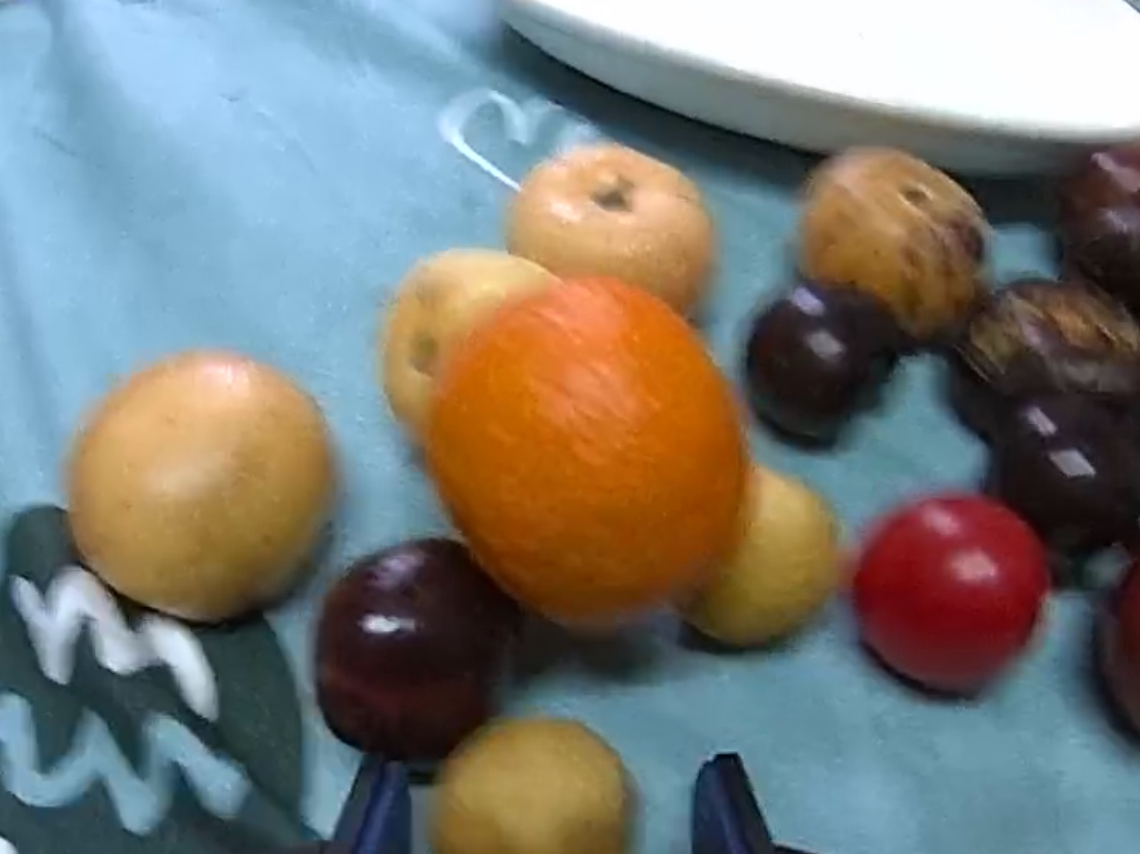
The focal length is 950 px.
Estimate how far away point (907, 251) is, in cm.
17.1
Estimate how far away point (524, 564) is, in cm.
11.3
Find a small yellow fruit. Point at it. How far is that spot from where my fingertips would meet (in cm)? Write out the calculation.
Where the fingertips would meet: at (544, 782), depth: about 13.1 cm
Small yellow fruit: at (530, 824), depth: about 10.8 cm
Forward = object depth - fingertip depth = 10.8 - 13.1 = -2.3 cm
Right of the fingertips: about -0.2 cm
Down from the fingertips: about -0.1 cm
Straight-line distance = sqrt(forward^2 + right^2 + down^2) = sqrt((-2.3)^2 + (-0.2)^2 + (-0.1)^2) = 2.3 cm
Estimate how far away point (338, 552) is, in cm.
15.5
